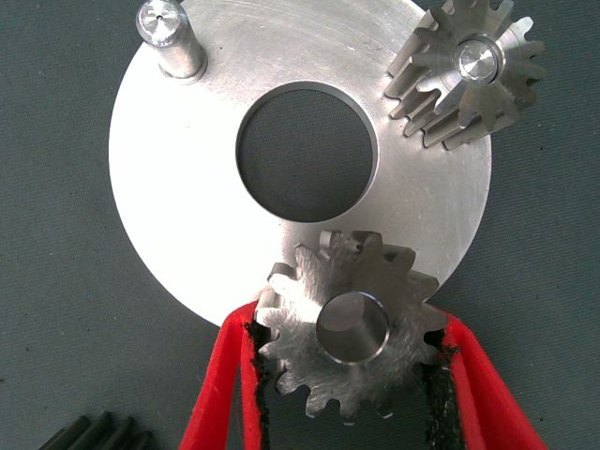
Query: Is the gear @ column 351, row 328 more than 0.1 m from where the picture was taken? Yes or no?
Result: No.
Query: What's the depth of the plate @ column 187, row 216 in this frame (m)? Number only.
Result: 0.124
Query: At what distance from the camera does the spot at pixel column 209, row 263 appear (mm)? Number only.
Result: 125
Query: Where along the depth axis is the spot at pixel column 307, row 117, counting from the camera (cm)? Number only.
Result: 13.3
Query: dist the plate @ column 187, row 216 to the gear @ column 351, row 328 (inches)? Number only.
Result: 2.9
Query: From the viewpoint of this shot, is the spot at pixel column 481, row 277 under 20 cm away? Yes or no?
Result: Yes.
